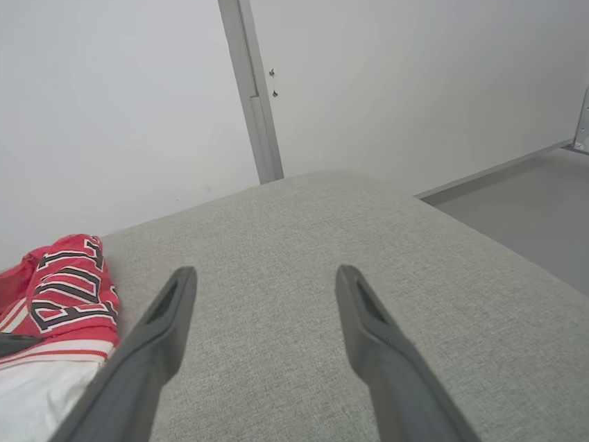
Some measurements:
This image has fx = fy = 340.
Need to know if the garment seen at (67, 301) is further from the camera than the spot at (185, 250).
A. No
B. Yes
A
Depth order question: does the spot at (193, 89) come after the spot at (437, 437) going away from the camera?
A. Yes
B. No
A
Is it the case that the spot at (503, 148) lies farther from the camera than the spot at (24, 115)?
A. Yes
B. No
A
